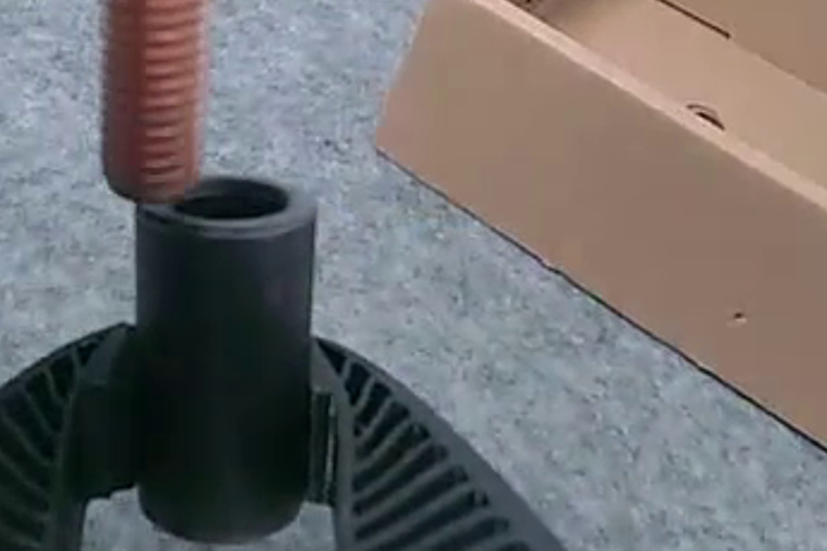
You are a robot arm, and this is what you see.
Prompt: What is the length of the upright sleeve at <221, 358> at its widest or tallest, whichever is longer?
Response: Best guess, 4.2 cm.

Prompt: How far back from the lens is the upright sleeve at <221, 358>?
Response: About 11.8 cm.

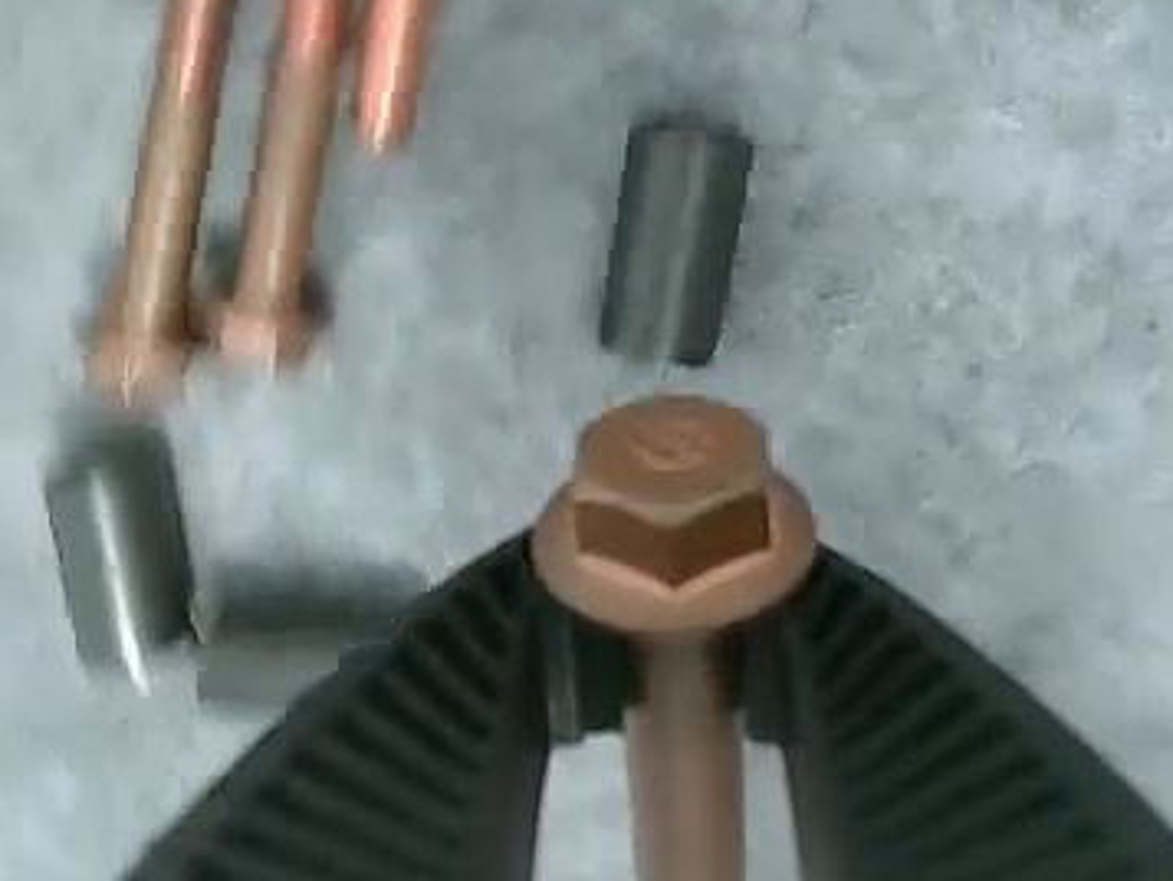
Prompt: What is the length of the loose sleeve at <678, 241> at its widest or tallest, whichever is longer?
Response: Best guess, 3.5 cm.

Prompt: How far back from the lens is the loose sleeve at <678, 241>?
Response: About 20.9 cm.

